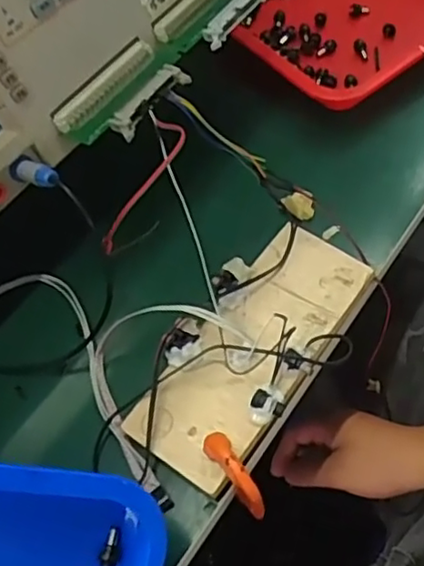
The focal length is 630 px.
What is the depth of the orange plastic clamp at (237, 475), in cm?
40.2
